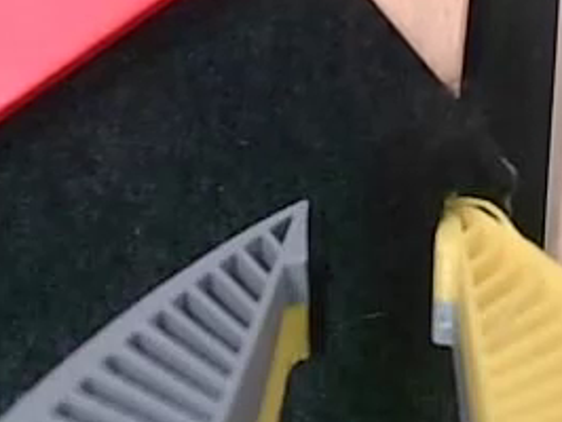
the depth at the surface at (277, 245) (cm)?
12.2 cm
Find the distance between the surface at (385, 77) and the camera. [cm]
14.1 cm
how about the surface at (288, 136), is it farther than 7.6 cm from the camera
Write 1 for yes and 0 for no.
1
Give me the range from the camera to the surface at (360, 404). [cm]
15.0 cm
How far is the surface at (360, 404) away from the surface at (277, 245) (cm)?
3.9 cm
Report the point-to-point distance between the surface at (292, 311) and the surface at (385, 77). [cm]
4.1 cm
Find the distance between the surface at (113, 138) and the surface at (15, 279). [cm]
2.6 cm
The surface at (113, 138) closer than the surface at (292, 311)? Write 1 for yes and 0 for no.
0
